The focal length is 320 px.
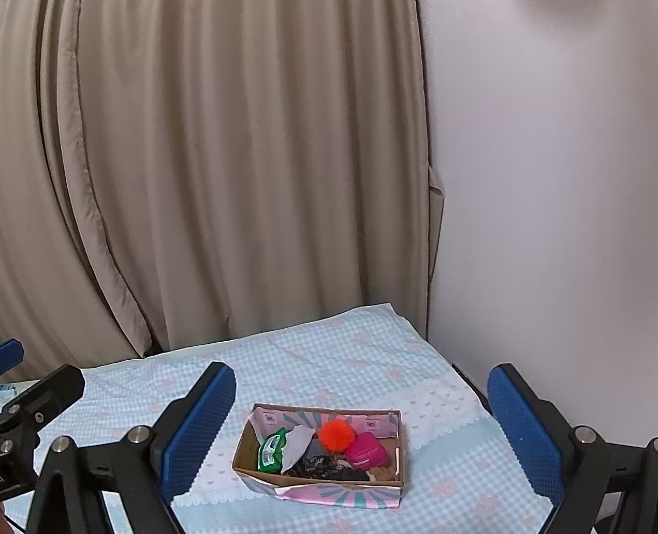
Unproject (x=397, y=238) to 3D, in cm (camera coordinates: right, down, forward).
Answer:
(23.5, -10.1, 108.3)

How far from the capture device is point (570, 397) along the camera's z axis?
52.2 centimetres

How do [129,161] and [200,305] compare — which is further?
[200,305]

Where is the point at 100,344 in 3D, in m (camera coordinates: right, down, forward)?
(-0.820, 0.260, 0.893)

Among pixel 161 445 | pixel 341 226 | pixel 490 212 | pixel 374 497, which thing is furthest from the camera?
pixel 341 226

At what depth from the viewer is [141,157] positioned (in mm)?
807

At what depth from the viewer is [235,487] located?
0.53 meters

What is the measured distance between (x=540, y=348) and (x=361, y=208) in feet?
2.29

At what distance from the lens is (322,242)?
3.378ft

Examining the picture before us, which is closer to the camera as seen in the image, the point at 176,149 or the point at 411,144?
the point at 176,149

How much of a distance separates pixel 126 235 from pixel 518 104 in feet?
3.78

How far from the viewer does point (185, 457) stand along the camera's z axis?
0.234ft

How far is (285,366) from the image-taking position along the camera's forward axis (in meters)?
0.84

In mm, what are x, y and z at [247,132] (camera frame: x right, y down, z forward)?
(-241, -392, 848)

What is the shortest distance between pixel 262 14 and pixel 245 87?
239 mm

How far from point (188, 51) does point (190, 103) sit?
168mm

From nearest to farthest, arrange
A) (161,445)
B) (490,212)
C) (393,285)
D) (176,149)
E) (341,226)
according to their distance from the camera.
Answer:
(161,445)
(490,212)
(176,149)
(341,226)
(393,285)

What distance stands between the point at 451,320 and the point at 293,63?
0.95 metres

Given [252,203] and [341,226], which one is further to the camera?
[341,226]

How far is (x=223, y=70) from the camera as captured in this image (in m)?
0.74

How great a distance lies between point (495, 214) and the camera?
71.9 cm

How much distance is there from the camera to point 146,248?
2.991 feet

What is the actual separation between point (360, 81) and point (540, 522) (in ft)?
4.00
